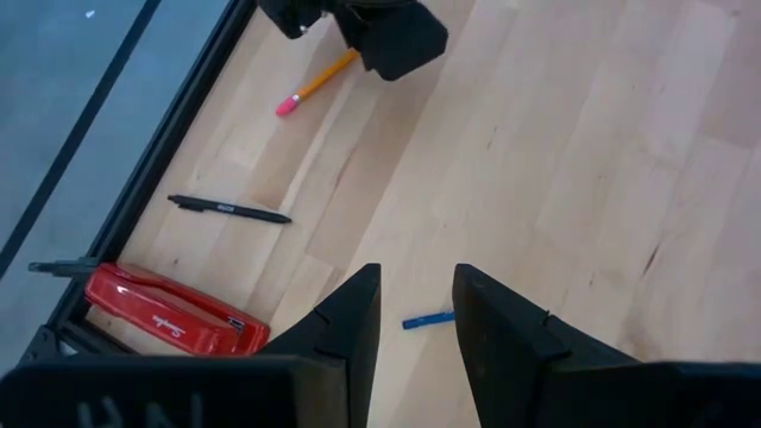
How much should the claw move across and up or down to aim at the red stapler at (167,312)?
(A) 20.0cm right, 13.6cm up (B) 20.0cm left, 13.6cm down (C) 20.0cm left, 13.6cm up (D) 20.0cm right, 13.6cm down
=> B
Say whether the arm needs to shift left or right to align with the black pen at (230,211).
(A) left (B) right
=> A
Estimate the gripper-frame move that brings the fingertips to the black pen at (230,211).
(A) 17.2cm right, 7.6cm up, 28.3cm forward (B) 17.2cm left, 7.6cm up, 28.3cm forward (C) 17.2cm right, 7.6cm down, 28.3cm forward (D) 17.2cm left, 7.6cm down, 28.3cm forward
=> D
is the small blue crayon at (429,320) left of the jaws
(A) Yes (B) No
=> B
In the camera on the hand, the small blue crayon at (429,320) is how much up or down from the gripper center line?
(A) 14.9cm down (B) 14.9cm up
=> A
